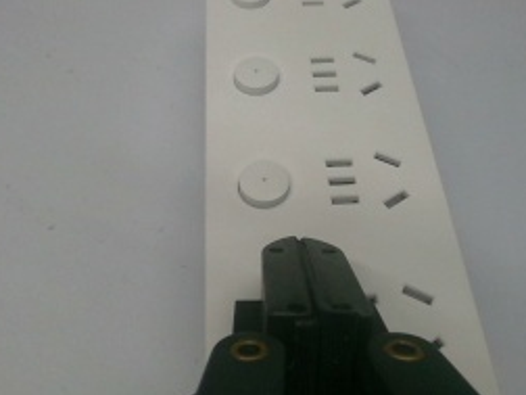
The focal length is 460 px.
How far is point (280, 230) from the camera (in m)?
0.118
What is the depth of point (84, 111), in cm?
19.1
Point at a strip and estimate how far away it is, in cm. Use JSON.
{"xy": [307, 113], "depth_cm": 15.0}
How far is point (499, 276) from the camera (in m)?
0.156
